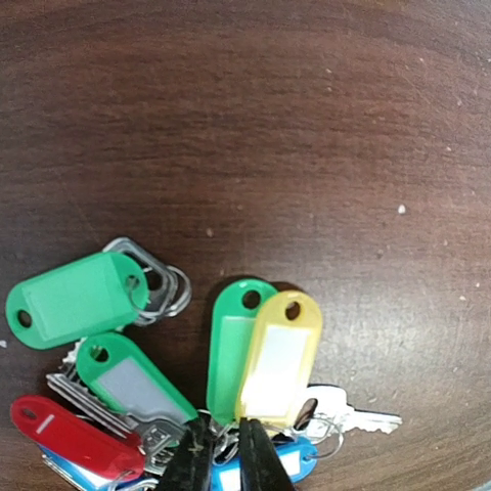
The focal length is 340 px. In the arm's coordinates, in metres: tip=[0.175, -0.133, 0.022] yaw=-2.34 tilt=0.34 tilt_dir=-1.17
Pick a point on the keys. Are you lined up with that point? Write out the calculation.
Keys: at (227, 368)
Spot straight below the gripper: (221, 414)
Gap right in the image: about 0.002 m
Gap up in the image: about 0.017 m
Image right, in the arm's axes = (cos(yaw), sin(yaw)) = (cos(-2.34), sin(-2.34)) = (-0.696, -0.718)
Image up, in the arm's axes = (-sin(yaw), cos(yaw)) = (0.718, -0.696)
Move = gap right * image right + gap up * image up = 0.002 * (-0.696, -0.718) + 0.017 * (0.718, -0.696) = (0.011, -0.013) m
Goal = tip + move = (0.175, -0.133) + (0.011, -0.013) = (0.186, -0.146) m
Length of the move = sqrt(0.011^2 + (-0.013)^2) = 0.017 m
Lined up (within 0.02 m)? 0.017 < 0.02, so yes
